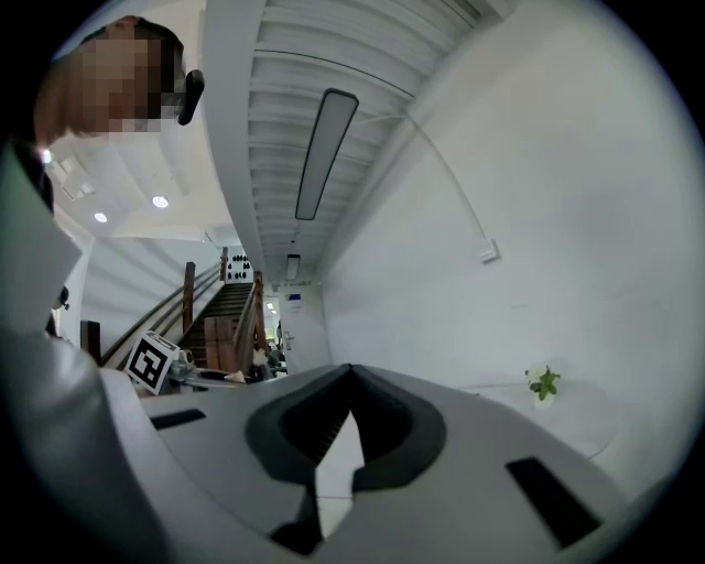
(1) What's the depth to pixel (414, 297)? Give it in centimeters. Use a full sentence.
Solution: The depth of pixel (414, 297) is 109.4 centimeters.
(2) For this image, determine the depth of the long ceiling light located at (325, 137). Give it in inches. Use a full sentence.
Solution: The long ceiling light located at (325, 137) lies at roughly 33.0 inches from the camera.
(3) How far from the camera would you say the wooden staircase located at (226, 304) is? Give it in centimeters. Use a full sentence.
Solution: The wooden staircase located at (226, 304) is at a depth of 347.6 centimeters.
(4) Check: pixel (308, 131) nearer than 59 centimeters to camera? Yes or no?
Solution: No
